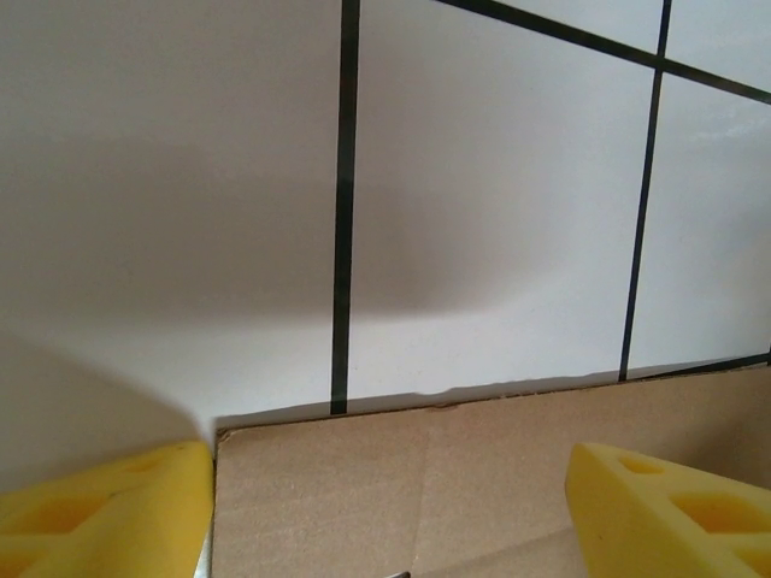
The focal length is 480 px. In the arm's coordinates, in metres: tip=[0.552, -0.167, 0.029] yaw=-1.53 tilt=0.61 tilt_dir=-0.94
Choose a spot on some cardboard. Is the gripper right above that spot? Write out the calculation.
Cardboard: at (482, 482)
Where the gripper would land: (351, 433)
Error right in the image ~ 0.039 m
Error up in the image ~ -0.023 m
Image right, in the arm's axes = (cos(yaw), sin(yaw)) = (cos(-1.53), sin(-1.53)) = (0.041, -0.999)
Image up, in the arm's axes = (-sin(yaw), cos(yaw)) = (0.999, 0.041)
Move = error right * image right + error up * image up = 0.039 * (0.041, -0.999) + (-0.023) * (0.999, 0.041) = (-0.021, -0.040) m
Target = tip + move = (0.552, -0.167) + (-0.021, -0.040) = (0.531, -0.207) m
Length of the move = sqrt((-0.021)**2 + (-0.040)**2) = 0.045 m
Lined up (within 0.02 m)? 0.045 >= 0.02, so no
